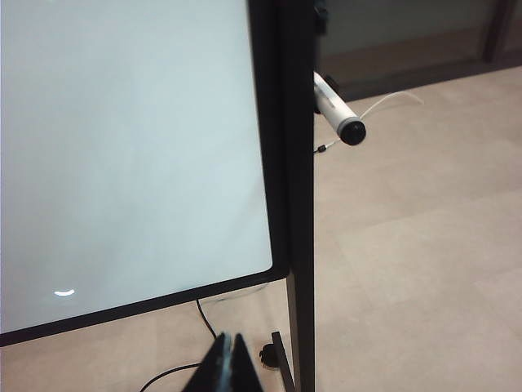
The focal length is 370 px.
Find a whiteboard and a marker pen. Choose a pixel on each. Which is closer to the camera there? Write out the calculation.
Whiteboard: at (131, 147), depth ≈ 25.1 cm
Marker pen: at (335, 114), depth ≈ 22.6 cm
Comparison: 22.6 < 25.1
Answer: marker pen
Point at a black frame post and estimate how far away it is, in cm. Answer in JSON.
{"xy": [293, 188], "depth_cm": 28.9}
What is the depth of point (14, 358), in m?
1.069
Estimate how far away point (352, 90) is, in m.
1.990
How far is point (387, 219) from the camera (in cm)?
136.9
